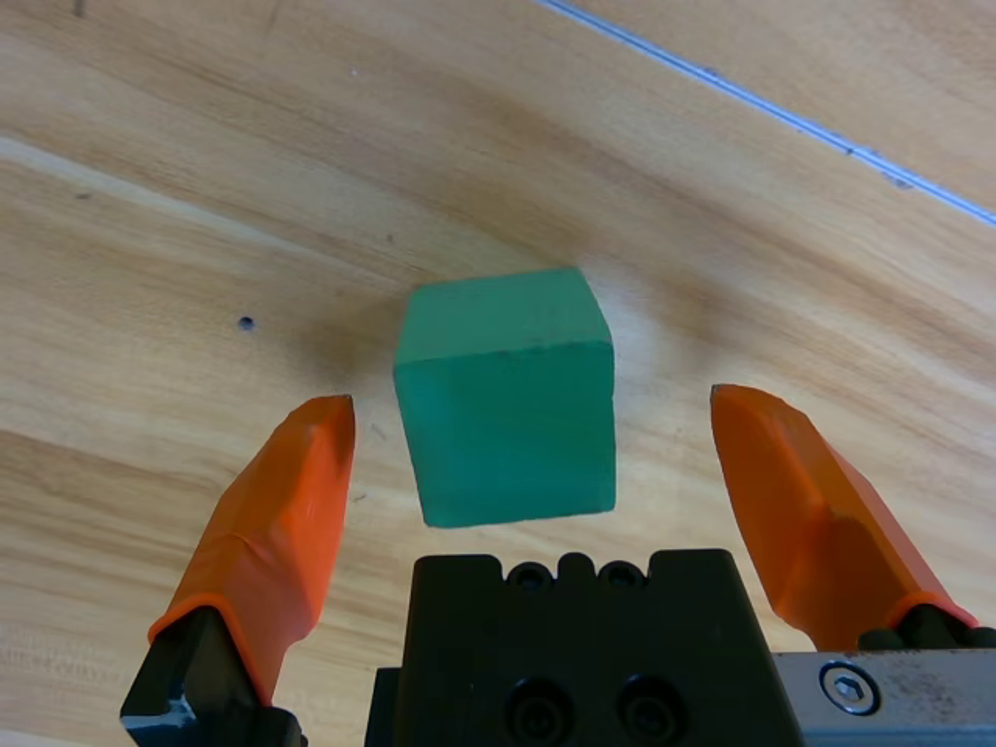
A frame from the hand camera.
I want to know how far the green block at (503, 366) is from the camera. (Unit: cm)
11.1

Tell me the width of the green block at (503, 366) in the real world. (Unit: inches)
1.6

